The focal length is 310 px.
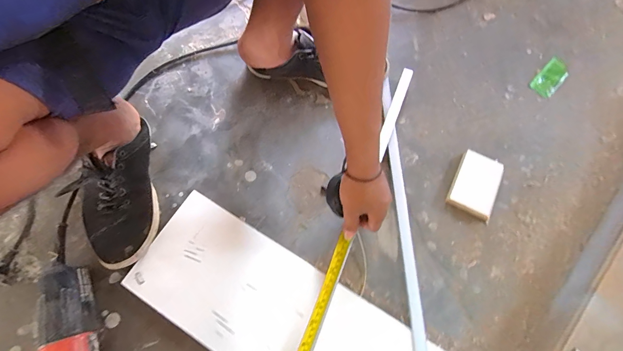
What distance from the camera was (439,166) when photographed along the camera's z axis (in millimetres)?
541

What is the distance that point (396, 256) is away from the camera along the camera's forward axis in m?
0.495

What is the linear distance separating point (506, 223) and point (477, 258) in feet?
0.269

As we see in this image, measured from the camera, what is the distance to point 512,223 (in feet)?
1.675

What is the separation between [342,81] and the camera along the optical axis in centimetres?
32.4

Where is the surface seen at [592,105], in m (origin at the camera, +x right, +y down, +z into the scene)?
(0.528, -0.131, 0.581)

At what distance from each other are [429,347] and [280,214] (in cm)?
29.3

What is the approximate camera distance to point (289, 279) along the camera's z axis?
1.502 ft

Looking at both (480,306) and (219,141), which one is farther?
(219,141)

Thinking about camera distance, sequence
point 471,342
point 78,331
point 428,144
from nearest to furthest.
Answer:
point 78,331
point 471,342
point 428,144

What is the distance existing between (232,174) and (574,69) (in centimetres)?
70.6

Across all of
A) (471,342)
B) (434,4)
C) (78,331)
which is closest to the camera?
(78,331)

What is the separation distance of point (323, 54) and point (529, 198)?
0.441 metres

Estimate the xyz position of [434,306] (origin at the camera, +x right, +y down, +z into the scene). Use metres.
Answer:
(0.187, 0.199, 0.472)

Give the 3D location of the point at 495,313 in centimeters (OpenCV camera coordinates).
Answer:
(27.7, 20.8, 46.5)

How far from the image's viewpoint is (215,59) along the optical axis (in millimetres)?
619

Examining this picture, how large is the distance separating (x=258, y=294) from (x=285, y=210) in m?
0.137

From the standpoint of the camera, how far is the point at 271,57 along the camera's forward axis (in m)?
0.533

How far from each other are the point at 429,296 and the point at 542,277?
0.179 meters

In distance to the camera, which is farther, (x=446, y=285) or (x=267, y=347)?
(x=446, y=285)

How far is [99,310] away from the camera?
0.457 meters

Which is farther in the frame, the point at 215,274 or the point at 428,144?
the point at 428,144

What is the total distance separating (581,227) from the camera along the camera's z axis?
0.508 metres
